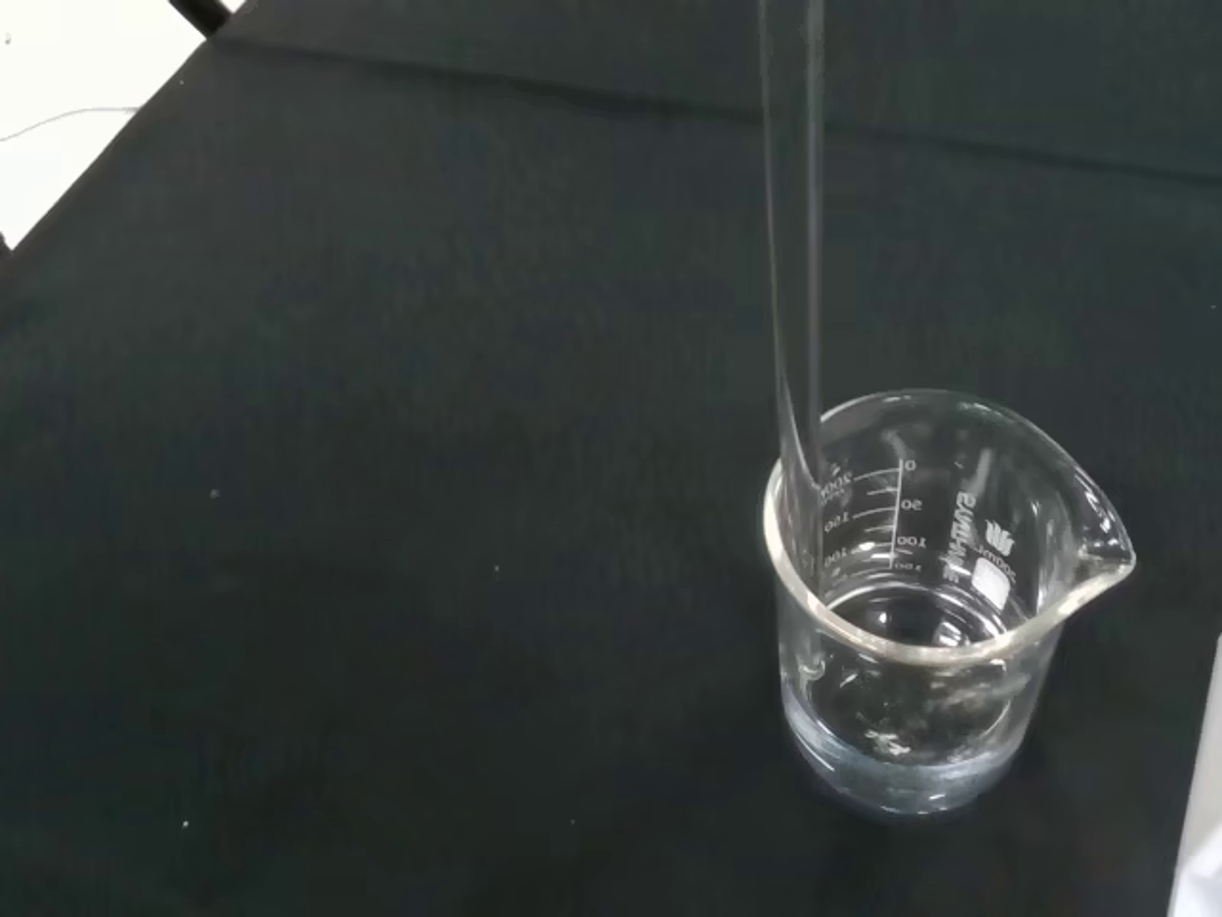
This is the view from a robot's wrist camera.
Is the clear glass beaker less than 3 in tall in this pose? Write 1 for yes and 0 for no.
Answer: 0
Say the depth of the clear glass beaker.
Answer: Close to 12.3 in.
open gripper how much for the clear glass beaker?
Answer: It measures about 2.8 in.
